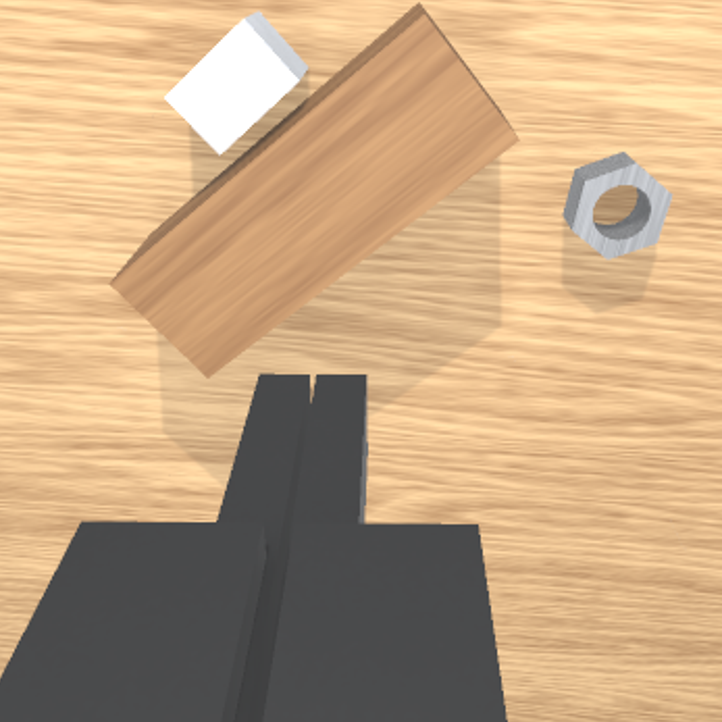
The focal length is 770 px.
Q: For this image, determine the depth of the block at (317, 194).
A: Roughly 240mm from the viewpoint.
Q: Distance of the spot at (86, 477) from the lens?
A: Depth: 361mm.
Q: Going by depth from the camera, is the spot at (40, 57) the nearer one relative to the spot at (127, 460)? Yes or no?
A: yes
